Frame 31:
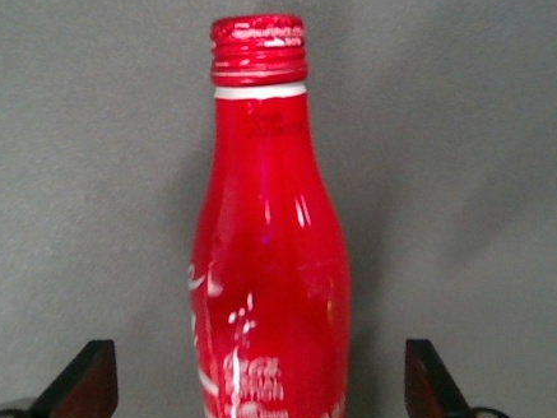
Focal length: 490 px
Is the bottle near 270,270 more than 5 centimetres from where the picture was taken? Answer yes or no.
Yes
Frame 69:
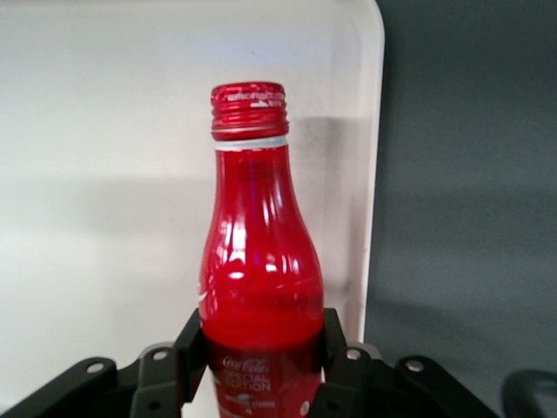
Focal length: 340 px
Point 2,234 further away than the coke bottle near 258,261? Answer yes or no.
Yes
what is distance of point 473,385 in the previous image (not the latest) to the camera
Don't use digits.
Twenty centimetres
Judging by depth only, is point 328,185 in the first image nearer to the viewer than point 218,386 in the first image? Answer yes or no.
No
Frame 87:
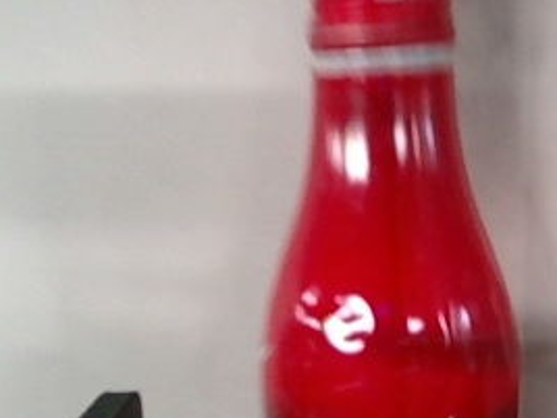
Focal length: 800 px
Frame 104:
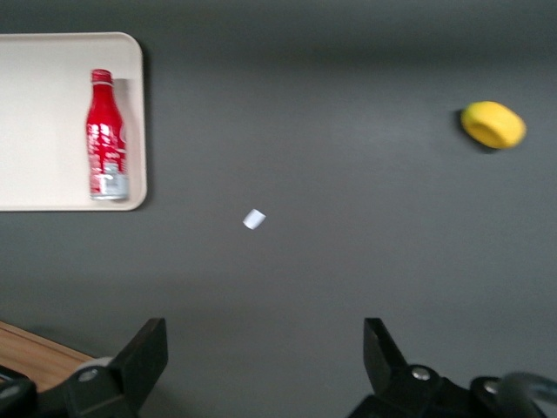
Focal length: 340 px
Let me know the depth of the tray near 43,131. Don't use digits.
Fifty-three centimetres
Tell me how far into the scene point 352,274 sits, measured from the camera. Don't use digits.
Fifty-three centimetres
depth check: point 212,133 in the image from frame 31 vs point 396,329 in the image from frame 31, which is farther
Point 396,329 in the image from frame 31
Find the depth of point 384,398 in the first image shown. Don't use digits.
Twenty centimetres
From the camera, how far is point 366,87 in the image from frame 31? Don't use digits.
Sixteen centimetres
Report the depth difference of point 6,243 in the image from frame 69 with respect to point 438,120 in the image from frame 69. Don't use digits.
Five centimetres
